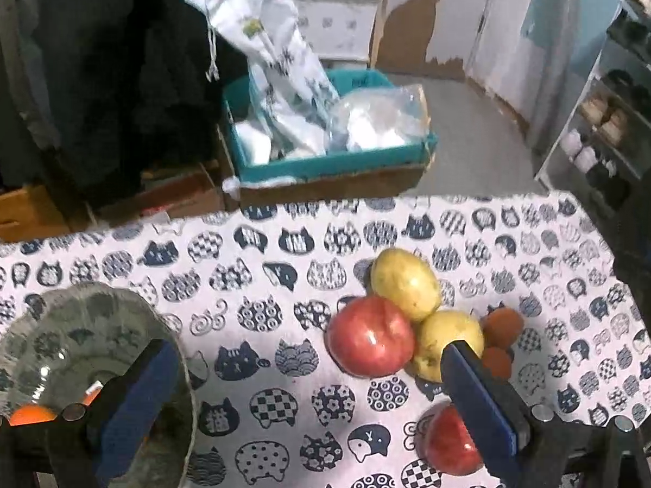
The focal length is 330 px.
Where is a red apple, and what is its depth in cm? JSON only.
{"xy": [368, 337], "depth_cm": 25.3}
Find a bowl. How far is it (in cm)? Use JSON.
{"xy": [84, 333], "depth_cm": 29.5}
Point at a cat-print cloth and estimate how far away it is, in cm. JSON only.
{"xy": [308, 485], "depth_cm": 21.2}
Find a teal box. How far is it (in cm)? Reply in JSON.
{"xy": [235, 97], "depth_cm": 57.7}
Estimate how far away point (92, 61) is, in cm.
35.2
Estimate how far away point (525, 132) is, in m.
1.333
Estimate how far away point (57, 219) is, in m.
0.674
